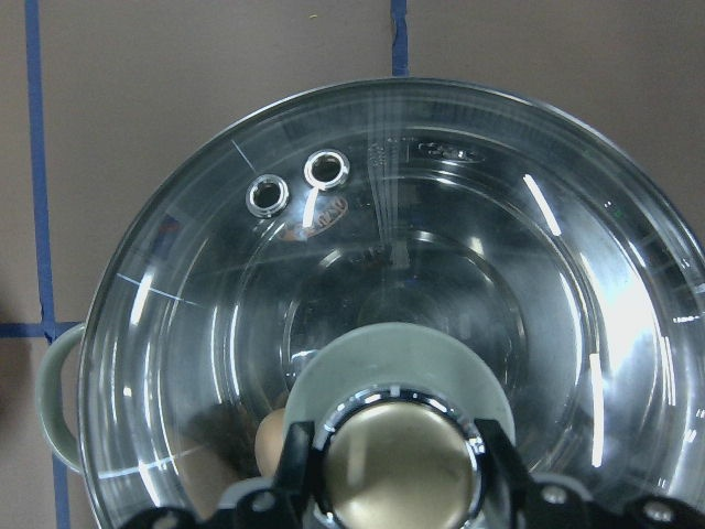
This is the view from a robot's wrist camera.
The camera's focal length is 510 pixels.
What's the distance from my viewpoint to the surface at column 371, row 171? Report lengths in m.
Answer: roughly 0.23 m
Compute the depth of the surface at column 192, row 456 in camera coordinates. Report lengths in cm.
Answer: roughly 22 cm
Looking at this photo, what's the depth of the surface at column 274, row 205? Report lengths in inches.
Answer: roughly 9 in
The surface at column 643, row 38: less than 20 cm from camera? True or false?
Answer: false
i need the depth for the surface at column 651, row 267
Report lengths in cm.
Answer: roughly 19 cm
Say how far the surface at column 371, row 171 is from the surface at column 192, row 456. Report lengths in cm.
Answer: roughly 15 cm
